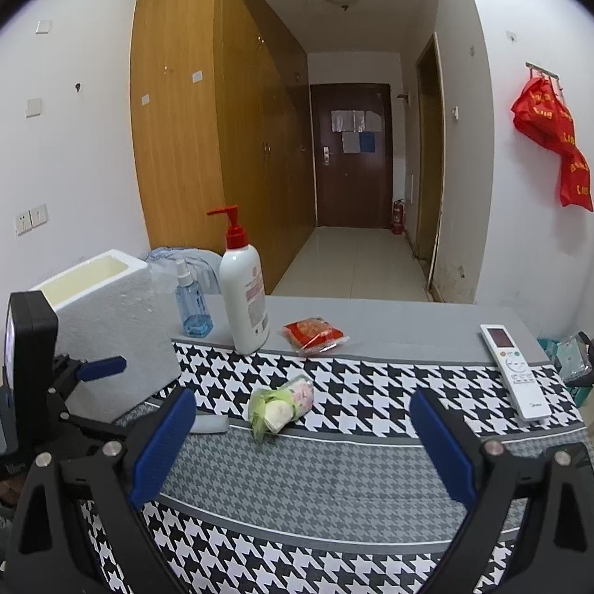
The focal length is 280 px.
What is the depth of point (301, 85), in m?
2.49
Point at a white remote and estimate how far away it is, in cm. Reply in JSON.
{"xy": [514, 370], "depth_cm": 28.1}
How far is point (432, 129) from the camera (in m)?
1.94
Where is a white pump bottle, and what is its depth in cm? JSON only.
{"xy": [244, 301], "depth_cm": 34.6}
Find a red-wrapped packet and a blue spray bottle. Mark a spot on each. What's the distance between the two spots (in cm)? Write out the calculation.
Red-wrapped packet: pixel (315, 336), depth ≈ 37.0 cm
Blue spray bottle: pixel (193, 306), depth ≈ 40.9 cm
Difference across the image ≈ 18.8 cm
Depth difference = 40.9 − 37.0 = 3.9 cm
Total distance = √(difference across the image² + depth difference²) = √(18.8² + 3.9²) = 19.2 cm
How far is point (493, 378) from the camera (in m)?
0.30
